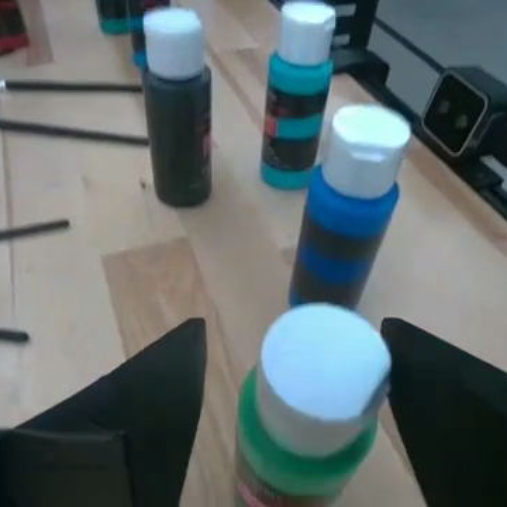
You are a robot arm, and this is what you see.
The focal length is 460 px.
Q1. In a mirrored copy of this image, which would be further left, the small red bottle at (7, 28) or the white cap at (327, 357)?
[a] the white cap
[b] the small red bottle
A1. [a] the white cap

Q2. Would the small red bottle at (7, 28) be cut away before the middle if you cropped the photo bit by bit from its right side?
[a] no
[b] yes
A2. [a] no

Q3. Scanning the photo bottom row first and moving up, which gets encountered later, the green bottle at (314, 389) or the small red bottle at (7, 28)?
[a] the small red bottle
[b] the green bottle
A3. [a] the small red bottle

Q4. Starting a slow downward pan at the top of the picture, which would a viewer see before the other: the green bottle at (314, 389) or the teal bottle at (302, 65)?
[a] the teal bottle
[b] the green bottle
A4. [a] the teal bottle

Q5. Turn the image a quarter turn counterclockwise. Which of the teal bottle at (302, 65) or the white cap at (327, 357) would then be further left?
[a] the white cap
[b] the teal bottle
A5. [b] the teal bottle

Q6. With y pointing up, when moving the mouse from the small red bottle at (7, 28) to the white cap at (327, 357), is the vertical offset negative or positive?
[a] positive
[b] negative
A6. [b] negative

